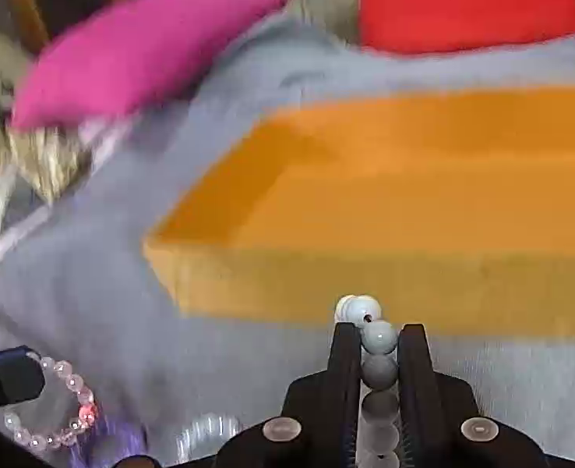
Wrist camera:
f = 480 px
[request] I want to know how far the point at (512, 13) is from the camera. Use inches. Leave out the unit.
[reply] 25.1
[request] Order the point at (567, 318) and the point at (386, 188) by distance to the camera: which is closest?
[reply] point at (567, 318)
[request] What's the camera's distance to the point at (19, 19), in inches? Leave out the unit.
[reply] 41.6
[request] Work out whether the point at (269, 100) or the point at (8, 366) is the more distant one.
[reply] point at (269, 100)
